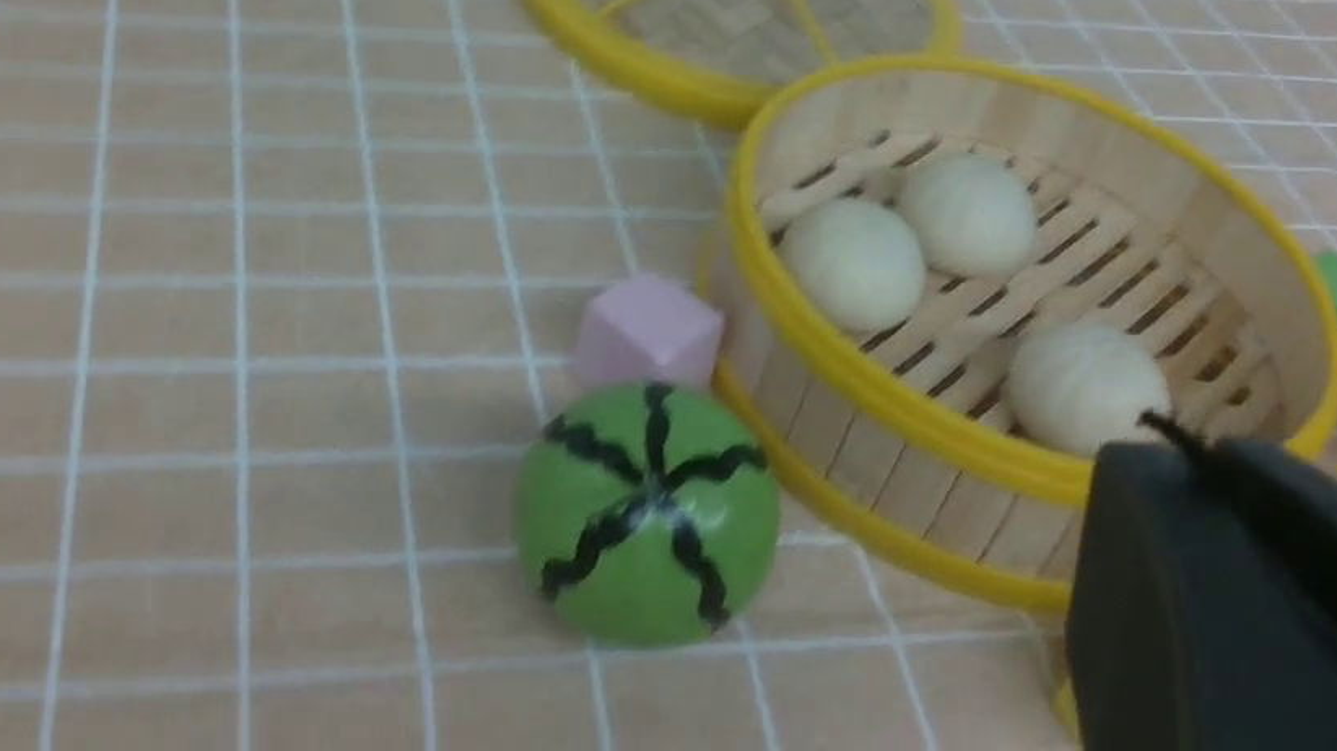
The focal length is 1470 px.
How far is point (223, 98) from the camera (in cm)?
58.1
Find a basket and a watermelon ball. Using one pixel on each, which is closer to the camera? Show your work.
Basket: at (1173, 260), depth ≈ 58.1 cm
Watermelon ball: at (646, 501), depth ≈ 38.3 cm
Comparison: 38.3 < 58.1
Answer: watermelon ball
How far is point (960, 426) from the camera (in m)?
0.43
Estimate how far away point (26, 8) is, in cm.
59.9
